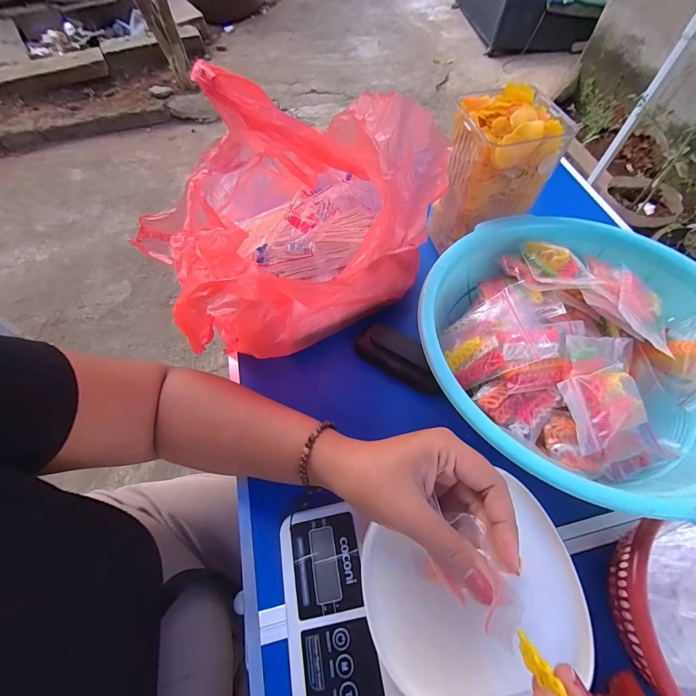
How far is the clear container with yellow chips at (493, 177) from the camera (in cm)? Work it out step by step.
Edge pixels: (535, 87), (437, 250)
Actual span ≈ 23.8 cm
Apparent span = √((535 − 437)² + (250 − 87)²) = 190 px
Focal length ≈ 340 px
Depth = focal length × actual span ÷ apparent span = 340 × 23.8 ÷ 190 = 42.6 cm
